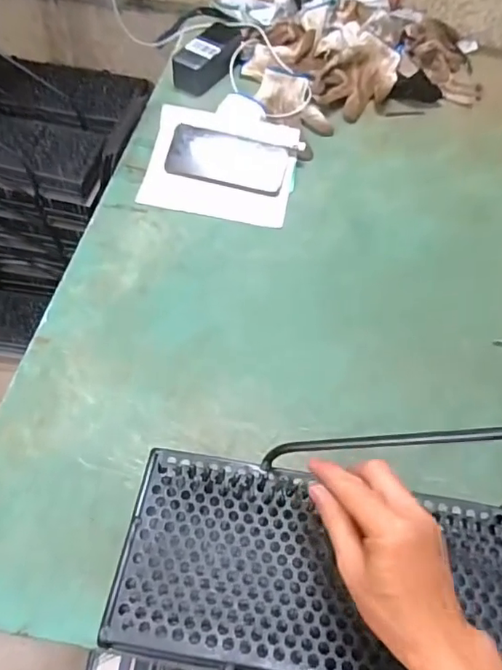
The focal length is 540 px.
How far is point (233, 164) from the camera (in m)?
0.749
